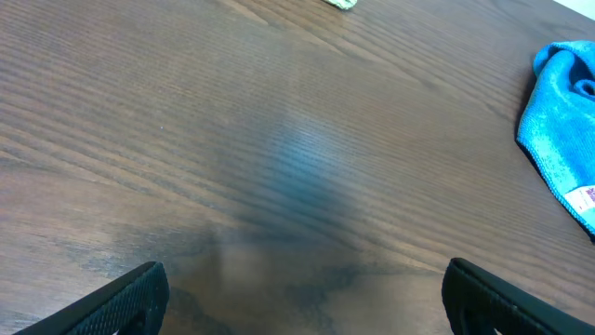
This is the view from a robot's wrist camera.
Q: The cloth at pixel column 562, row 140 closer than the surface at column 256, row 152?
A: no
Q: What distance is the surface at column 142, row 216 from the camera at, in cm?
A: Approximately 16.9 centimeters.
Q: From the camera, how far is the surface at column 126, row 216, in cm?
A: Looks like 16.6 centimeters.
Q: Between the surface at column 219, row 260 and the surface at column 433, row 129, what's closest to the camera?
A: The surface at column 219, row 260 sits closer.
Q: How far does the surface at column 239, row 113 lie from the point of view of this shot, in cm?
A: Roughly 21.8 centimeters from the viewpoint.
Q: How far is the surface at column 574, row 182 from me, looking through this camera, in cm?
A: Approximately 28.2 centimeters.
